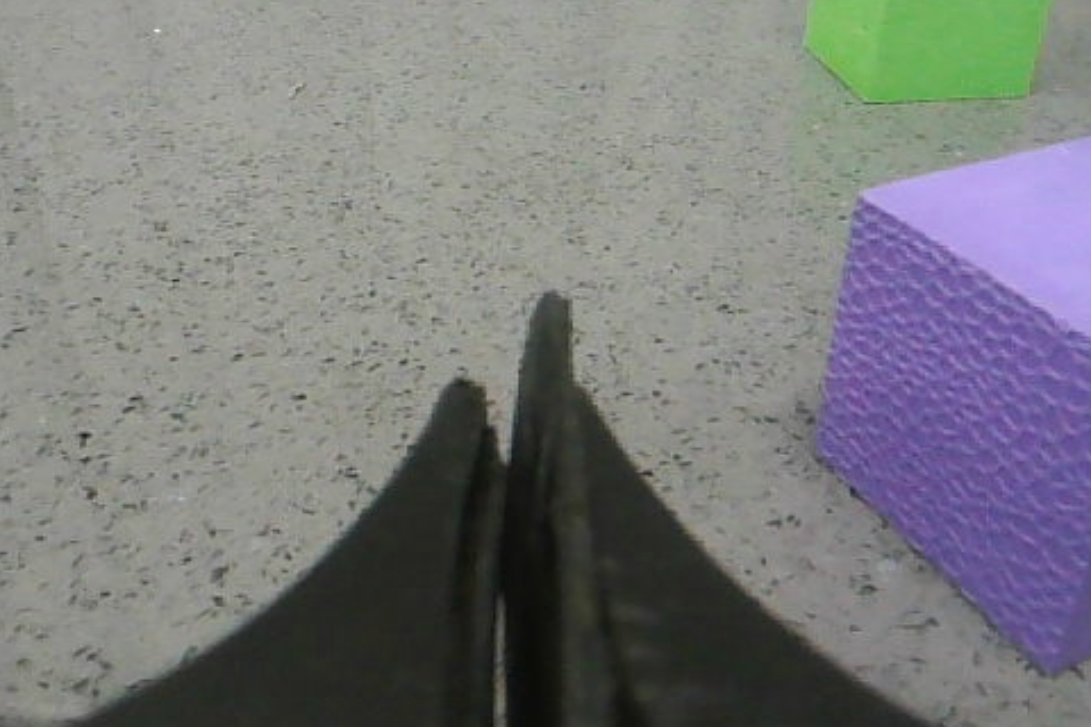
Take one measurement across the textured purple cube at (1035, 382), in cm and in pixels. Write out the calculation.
Physical size ≈ 8.9 cm
Endpoints: (1035, 151), (1035, 662)
Size in pixels = 662 - 151 = 511 px
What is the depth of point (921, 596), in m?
0.19
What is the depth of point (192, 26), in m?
0.44
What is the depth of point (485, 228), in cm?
30.3
